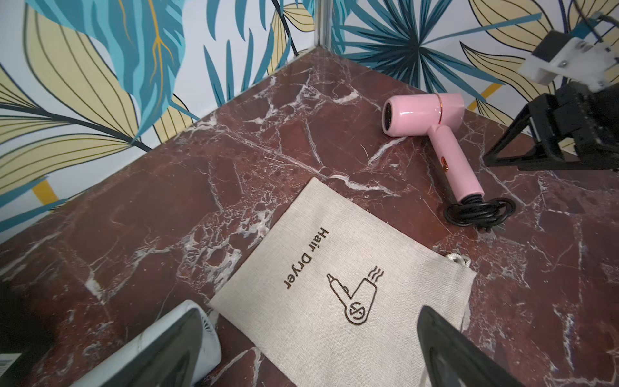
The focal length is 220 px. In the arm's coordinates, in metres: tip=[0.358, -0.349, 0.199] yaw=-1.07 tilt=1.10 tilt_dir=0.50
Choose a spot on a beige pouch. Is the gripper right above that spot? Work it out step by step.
Beige pouch: at (327, 293)
Spot straight below the gripper: (309, 344)
Gap right in the picture ~ 0.023 m
Gap up in the picture ~ 0.050 m
Picture right, in the arm's axes = (cos(yaw), sin(yaw)) = (cos(-1.07), sin(-1.07)) = (0.480, -0.877)
Picture up, in the arm's axes = (-sin(yaw), cos(yaw)) = (0.877, 0.480)
Move = gap right * picture right + gap up * picture up = 0.023 * (0.480, -0.877) + 0.050 * (0.877, 0.480) = (0.055, 0.004) m
New position = tip + move = (0.358, -0.349) + (0.055, 0.004) = (0.413, -0.345) m
Distance to move = sqrt(0.055**2 + 0.004**2) = 0.055 m
Lined up (within 0.02 m)? 0.055 >= 0.02, so no
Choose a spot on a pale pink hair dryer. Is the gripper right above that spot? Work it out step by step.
Pale pink hair dryer: at (417, 114)
Spot straight below the gripper: (309, 344)
Gap right in the picture ~ 0.183 m
Gap up in the picture ~ 0.299 m
Picture right, in the arm's axes = (cos(yaw), sin(yaw)) = (cos(-1.07), sin(-1.07)) = (0.480, -0.877)
Picture up, in the arm's axes = (-sin(yaw), cos(yaw)) = (0.877, 0.480)
Move = gap right * picture right + gap up * picture up = 0.183 * (0.480, -0.877) + 0.299 * (0.877, 0.480) = (0.350, -0.017) m
New position = tip + move = (0.358, -0.349) + (0.350, -0.017) = (0.708, -0.366) m
Distance to move = sqrt(0.350**2 + (-0.017)**2) = 0.350 m
Lined up (within 0.02 m)? 0.350 >= 0.02, so no
